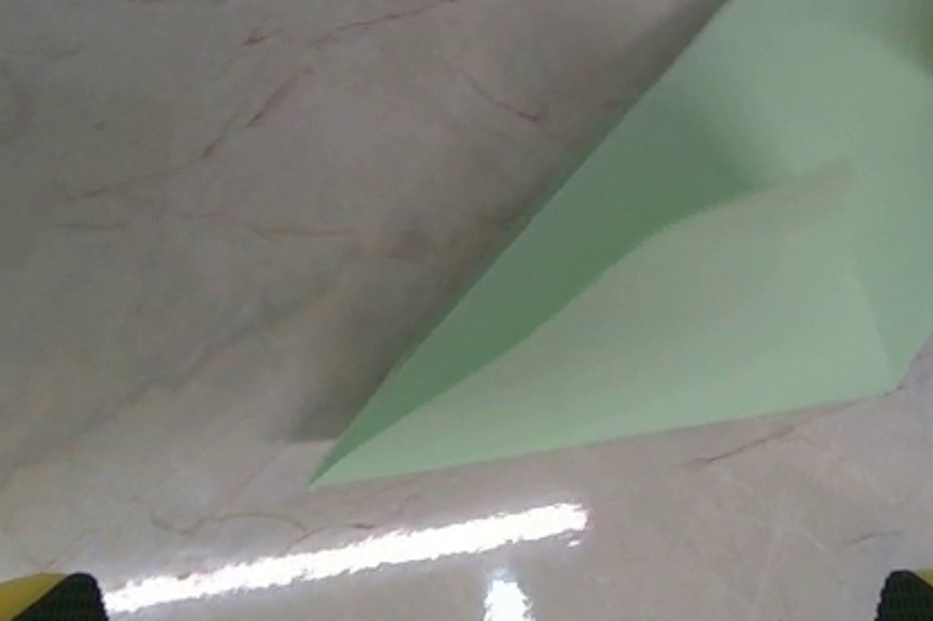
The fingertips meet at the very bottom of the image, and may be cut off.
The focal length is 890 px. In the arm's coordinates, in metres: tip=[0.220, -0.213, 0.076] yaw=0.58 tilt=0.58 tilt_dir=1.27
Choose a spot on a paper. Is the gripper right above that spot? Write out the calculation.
Paper: at (782, 217)
Going straight down, the gripper lands at: (322, 464)
Offset right in the picture ≈ 0.096 m
Offset up in the picture ≈ 0.040 m
Picture right, in the arm's axes = (cos(yaw), sin(yaw)) = (cos(0.58), sin(0.58)) = (0.836, 0.548)
Picture up, in the arm's axes = (-sin(yaw), cos(yaw)) = (-0.548, 0.836)
Move = offset right · picture right + offset up · picture up = 0.096 · (0.836, 0.548) + 0.040 · (-0.548, 0.836) = (0.058, 0.086) m
New position = tip + move = (0.220, -0.213) + (0.058, 0.086) = (0.278, -0.127) m
Distance to move = √(0.058² + 0.086²) = 0.104 m
Lined up (within 0.02 m)? 0.104 ≥ 0.02, so no
